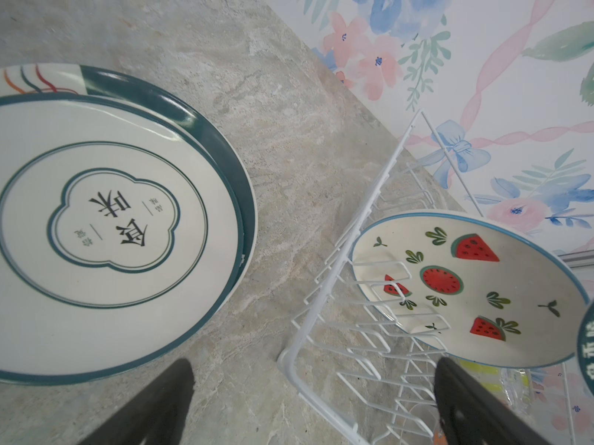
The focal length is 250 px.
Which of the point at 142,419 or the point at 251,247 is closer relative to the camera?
the point at 142,419

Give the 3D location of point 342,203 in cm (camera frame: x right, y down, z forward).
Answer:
(6.6, -2.4, 35.2)

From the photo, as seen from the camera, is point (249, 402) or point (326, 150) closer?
point (249, 402)

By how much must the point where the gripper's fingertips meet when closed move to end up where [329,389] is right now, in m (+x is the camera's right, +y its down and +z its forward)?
(0.029, 0.113, 0.167)

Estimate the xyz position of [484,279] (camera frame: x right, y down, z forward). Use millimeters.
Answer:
(171, 48, 213)

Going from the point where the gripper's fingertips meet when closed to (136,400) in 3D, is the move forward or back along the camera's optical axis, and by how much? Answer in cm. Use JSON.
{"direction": "back", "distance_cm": 1.9}

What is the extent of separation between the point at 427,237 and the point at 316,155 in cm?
18.7

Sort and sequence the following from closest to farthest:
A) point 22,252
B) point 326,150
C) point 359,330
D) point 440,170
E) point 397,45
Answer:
point 22,252, point 359,330, point 326,150, point 397,45, point 440,170

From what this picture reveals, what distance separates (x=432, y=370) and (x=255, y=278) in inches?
12.33

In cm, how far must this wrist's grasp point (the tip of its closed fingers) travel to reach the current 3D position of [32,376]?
14.8

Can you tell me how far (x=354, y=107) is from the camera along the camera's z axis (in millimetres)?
438

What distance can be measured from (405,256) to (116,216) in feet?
0.840

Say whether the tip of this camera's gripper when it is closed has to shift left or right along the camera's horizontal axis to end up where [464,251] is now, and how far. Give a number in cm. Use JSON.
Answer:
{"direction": "right", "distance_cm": 14.2}

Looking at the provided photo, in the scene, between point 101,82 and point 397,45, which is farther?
point 397,45

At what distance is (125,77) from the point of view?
0.692 feet

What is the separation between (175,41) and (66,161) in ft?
0.561

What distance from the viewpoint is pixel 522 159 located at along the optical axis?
18.71 inches

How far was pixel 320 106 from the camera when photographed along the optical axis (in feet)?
1.265

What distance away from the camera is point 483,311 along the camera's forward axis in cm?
23.6

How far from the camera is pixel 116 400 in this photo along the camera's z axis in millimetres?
173

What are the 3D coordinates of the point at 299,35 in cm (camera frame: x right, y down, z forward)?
(0.5, -28.4, 41.1)

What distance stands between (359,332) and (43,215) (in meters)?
0.304

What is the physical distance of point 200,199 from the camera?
8.87 inches

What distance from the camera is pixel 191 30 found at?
11.52 inches

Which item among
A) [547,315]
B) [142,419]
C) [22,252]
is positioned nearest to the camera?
[142,419]

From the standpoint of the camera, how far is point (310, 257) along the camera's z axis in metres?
0.294

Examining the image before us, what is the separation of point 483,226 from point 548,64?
368mm
